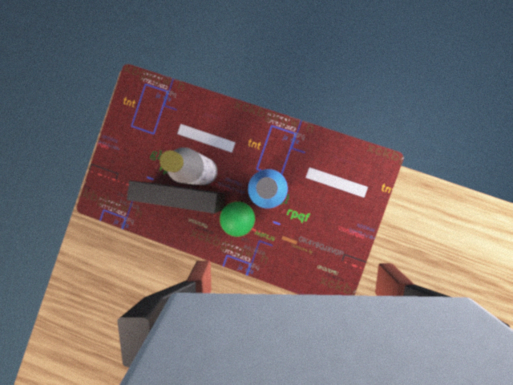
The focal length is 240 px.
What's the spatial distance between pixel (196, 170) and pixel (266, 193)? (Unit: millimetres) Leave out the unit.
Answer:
128
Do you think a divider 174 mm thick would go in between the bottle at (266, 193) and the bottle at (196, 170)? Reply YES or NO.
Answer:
NO
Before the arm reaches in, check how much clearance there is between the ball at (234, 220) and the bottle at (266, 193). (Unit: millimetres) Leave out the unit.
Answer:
19
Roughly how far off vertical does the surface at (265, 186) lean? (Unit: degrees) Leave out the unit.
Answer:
90
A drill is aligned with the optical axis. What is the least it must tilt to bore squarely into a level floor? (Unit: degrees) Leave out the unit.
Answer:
4
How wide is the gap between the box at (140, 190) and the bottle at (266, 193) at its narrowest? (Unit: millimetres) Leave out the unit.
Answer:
60
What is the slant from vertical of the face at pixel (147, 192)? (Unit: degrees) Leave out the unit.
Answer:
90
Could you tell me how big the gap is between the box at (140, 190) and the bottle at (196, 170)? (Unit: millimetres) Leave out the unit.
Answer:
10
